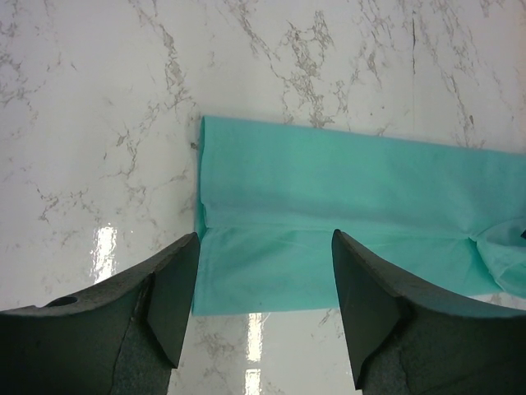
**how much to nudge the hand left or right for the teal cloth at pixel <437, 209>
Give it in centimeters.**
Probably 23.8 centimeters to the right.

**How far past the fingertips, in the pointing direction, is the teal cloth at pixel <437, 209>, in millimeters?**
Around 191 millimeters forward.

